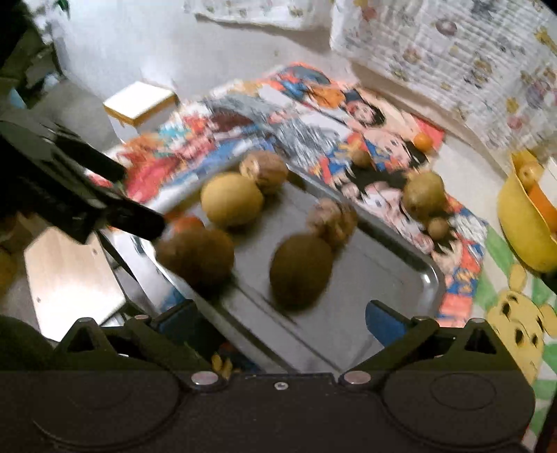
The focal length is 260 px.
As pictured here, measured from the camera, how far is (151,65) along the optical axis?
852 millimetres

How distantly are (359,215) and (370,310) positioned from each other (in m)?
0.184

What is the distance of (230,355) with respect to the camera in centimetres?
20.9

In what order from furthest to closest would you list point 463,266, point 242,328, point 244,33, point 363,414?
1. point 244,33
2. point 463,266
3. point 242,328
4. point 363,414

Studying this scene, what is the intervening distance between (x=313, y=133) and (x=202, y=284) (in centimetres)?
27.6

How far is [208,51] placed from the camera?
624mm

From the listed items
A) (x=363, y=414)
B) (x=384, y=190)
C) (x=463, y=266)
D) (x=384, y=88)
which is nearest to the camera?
(x=363, y=414)

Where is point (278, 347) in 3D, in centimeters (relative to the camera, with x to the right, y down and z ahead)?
(-0.2, 9.7, 21.8)

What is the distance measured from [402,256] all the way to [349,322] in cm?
10.0

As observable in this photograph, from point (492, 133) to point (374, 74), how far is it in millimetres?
238

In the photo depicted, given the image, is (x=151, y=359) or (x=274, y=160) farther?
(x=274, y=160)

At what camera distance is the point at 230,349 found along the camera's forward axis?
212 mm

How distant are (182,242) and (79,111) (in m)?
2.395

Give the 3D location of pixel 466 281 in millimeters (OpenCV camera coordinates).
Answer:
(219, 51, 249)

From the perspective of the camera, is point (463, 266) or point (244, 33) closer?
point (463, 266)

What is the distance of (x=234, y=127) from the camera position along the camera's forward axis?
358mm

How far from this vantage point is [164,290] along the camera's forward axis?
0.239 metres

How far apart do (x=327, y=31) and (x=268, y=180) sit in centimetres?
38.6

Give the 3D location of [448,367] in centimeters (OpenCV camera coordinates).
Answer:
(4.4, 3.4, 5.2)

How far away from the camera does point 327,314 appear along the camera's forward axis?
23.7 cm

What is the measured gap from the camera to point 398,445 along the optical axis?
32mm

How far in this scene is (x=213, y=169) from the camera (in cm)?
31.2
